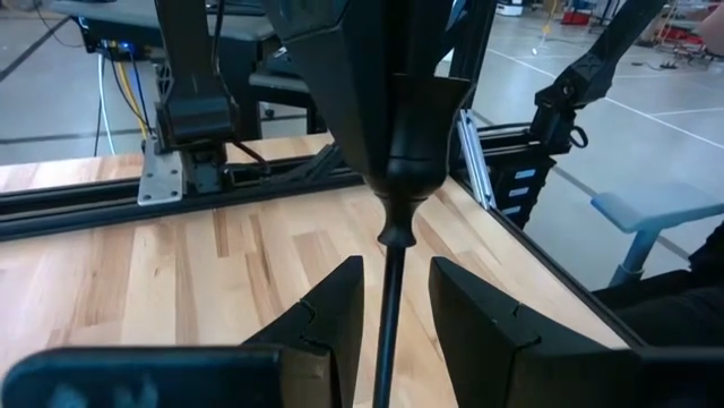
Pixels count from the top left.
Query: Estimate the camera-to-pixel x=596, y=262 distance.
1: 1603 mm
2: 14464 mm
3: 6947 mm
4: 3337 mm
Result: 1
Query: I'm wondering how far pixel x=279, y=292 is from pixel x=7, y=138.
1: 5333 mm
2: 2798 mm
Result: 2
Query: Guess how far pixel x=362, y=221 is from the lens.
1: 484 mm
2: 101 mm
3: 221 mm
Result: 1
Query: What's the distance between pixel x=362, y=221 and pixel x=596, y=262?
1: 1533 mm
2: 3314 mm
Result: 1
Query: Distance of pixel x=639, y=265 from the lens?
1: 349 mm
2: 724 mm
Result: 2
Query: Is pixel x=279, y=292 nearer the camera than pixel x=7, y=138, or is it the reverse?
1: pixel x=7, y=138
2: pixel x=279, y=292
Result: 2
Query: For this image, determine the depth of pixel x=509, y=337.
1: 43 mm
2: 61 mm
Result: 2
